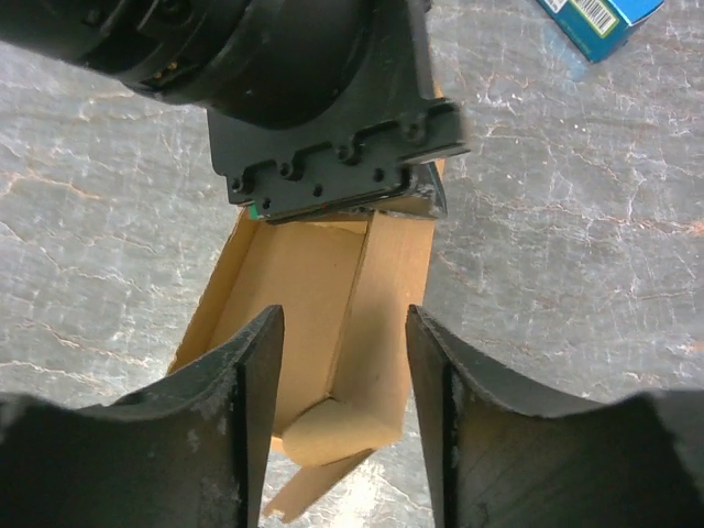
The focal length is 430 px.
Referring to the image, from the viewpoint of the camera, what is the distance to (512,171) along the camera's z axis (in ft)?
1.211

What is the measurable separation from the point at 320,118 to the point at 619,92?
37.9 centimetres

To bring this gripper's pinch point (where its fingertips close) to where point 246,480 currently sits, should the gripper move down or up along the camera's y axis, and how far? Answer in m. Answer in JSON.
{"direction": "down", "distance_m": 0.031}

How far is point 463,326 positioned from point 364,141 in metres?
0.265

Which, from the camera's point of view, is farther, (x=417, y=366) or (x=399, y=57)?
(x=417, y=366)

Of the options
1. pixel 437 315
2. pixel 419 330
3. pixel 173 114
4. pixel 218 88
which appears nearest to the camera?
pixel 218 88

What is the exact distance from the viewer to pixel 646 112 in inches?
14.84

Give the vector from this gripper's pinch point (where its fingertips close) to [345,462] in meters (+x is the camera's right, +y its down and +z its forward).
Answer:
(0.000, 0.066, 0.032)

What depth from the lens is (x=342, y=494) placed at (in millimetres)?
333

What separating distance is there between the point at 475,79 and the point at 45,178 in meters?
0.386

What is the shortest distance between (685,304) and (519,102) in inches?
8.65

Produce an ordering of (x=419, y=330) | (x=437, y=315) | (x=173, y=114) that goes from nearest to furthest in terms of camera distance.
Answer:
(x=419, y=330), (x=437, y=315), (x=173, y=114)

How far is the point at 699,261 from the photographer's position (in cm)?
35.9

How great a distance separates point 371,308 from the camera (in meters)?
0.157

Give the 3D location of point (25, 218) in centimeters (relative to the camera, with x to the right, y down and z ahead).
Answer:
(-27.6, -4.0, 36.2)

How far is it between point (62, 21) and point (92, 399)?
351mm

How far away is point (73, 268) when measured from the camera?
35.7 centimetres

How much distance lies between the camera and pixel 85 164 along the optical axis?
36.9 cm

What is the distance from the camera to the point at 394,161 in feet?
0.366

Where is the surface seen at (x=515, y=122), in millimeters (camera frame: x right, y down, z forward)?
(145, -125, 375)

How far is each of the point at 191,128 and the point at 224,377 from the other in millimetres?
338

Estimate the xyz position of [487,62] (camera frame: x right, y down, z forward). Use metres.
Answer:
(0.124, -0.182, 0.383)

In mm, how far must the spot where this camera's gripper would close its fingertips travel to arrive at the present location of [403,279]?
38

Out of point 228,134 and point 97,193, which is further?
point 97,193

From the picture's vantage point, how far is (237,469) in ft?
0.294

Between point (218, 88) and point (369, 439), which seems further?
point (369, 439)

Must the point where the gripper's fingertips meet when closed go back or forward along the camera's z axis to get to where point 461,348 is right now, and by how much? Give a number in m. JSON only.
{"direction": "back", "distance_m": 0.044}
